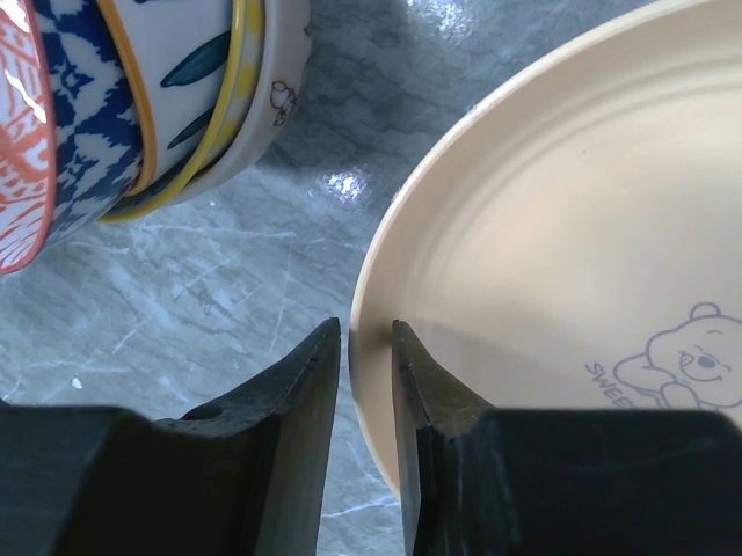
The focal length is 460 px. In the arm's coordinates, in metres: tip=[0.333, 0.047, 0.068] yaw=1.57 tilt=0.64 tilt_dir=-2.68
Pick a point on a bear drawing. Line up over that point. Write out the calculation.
Bear drawing: pixel (689, 365)
Where the gripper would land: (363, 332)
Error right in the image ≈ 0.101 m
Error up in the image ≈ -0.010 m
Image right, in the arm's axes = (cos(yaw), sin(yaw)) = (cos(1.57), sin(1.57)) = (0.001, 1.000)
Image up, in the arm's axes = (-sin(yaw), cos(yaw)) = (-1.000, 0.001)
Move = error right × image right + error up × image up = 0.101 × (0.001, 1.000) + (-0.010) × (-1.000, 0.001) = (0.010, 0.101) m
Target = tip + move = (0.333, 0.047) + (0.010, 0.101) = (0.343, 0.148) m
Distance to move = √(0.010² + 0.101²) = 0.101 m
Lined up to begin with (within 0.02 m)? 0.101 ≥ 0.02, so no
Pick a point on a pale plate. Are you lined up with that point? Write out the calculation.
Pale plate: pixel (558, 251)
Where the gripper would land: (363, 332)
Error right in the image ≈ 0.058 m
Error up in the image ≈ 0.026 m
Image right, in the arm's axes = (cos(yaw), sin(yaw)) = (cos(1.57), sin(1.57)) = (0.001, 1.000)
Image up, in the arm's axes = (-sin(yaw), cos(yaw)) = (-1.000, 0.001)
Move = error right × image right + error up × image up = 0.058 × (0.001, 1.000) + 0.026 × (-1.000, 0.001) = (-0.026, 0.058) m
Target = tip + move = (0.333, 0.047) + (-0.026, 0.058) = (0.307, 0.105) m
Distance to move = √((-0.026)² + 0.058²) = 0.064 m
Lined up (within 0.02 m)? 0.064 ≥ 0.02, so no
